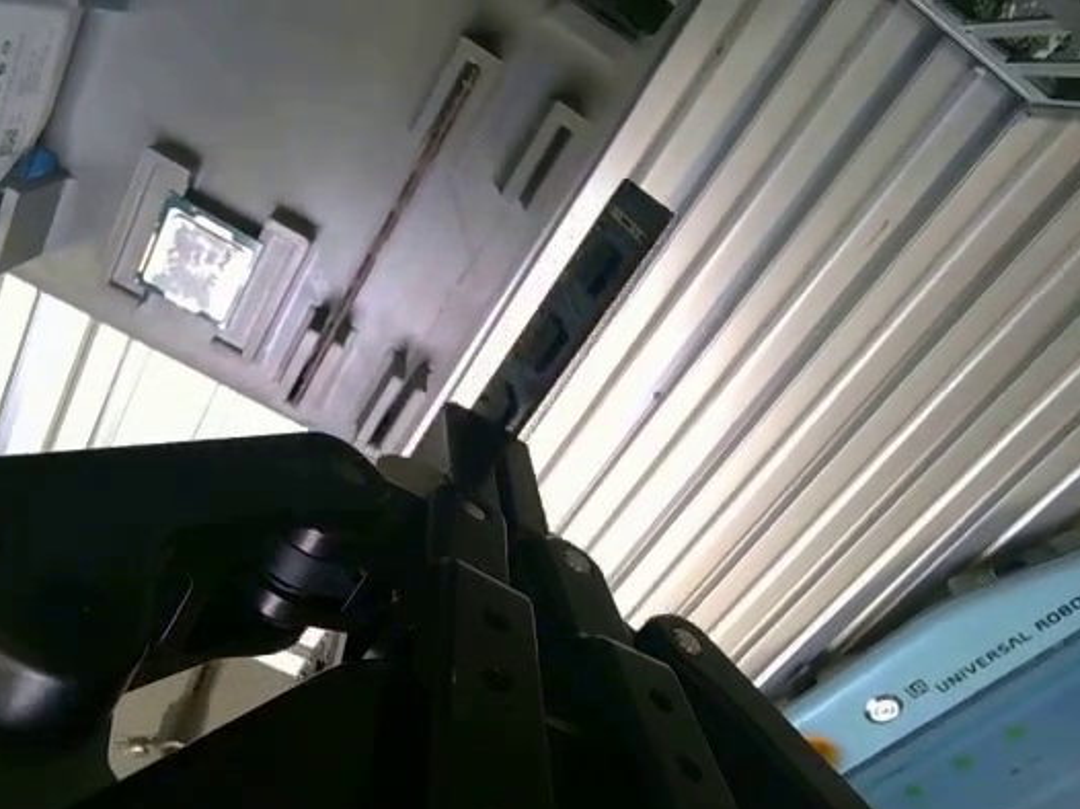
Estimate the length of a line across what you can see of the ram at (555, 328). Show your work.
Physical size: about 4.6 cm
Edges: (490, 418), (651, 197)
Apparent size = sqrt((651 - 490)^2 + (418 - 197)^2) = 273 px
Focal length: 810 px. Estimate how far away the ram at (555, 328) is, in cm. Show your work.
Distance from the camera = focal length * physical size / apparent size = 810 * 4.6 / 273 = 13.6 cm
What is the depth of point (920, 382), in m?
0.335
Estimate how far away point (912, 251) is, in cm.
30.9
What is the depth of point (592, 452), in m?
0.353
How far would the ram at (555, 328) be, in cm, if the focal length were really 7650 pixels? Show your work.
Distance from the camera = focal length * physical size / apparent size = 7650 * 4.6 / 273 = 128.9 cm
